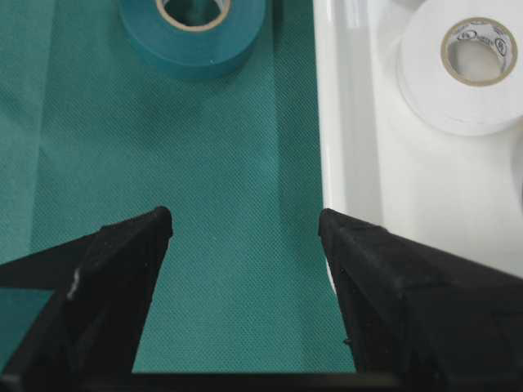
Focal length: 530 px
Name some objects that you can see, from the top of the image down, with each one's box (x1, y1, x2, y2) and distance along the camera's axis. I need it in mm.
teal tape roll: [119, 0, 267, 79], 258 mm
white tape roll: [398, 0, 523, 136], 282 mm
white plastic tray: [314, 0, 523, 276], 278 mm

